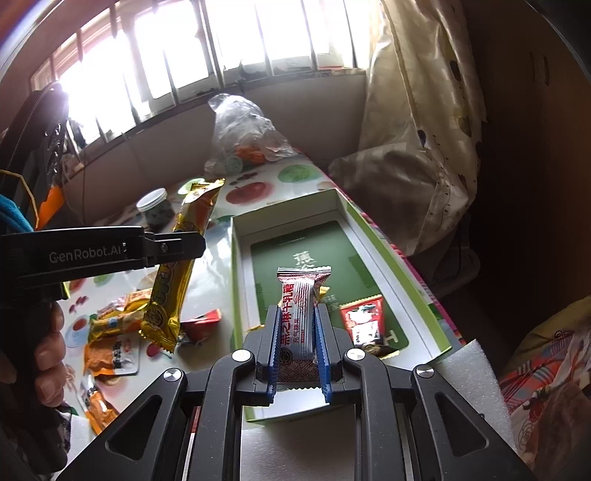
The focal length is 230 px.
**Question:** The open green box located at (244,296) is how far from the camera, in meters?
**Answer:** 0.230 meters

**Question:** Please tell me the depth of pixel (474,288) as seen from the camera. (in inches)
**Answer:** 26.8 inches

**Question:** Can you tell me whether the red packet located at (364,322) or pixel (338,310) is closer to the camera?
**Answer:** The red packet located at (364,322)

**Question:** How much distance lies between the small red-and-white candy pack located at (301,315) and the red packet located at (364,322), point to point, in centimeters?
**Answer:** 8.4 centimeters

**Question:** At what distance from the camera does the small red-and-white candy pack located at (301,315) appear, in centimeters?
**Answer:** 11.3 centimeters

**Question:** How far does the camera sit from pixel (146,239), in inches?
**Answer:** 3.5 inches

